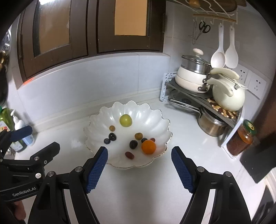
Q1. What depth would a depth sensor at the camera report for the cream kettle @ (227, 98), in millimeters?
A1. Its depth is about 281 mm.

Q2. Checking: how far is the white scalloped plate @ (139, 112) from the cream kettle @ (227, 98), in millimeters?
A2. Around 351 mm.

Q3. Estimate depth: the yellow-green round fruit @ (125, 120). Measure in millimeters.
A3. It's 380 mm away.

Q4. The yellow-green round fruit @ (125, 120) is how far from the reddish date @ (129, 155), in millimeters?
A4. They're about 128 mm apart.

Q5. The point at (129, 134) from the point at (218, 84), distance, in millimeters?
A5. Roughly 368 mm.

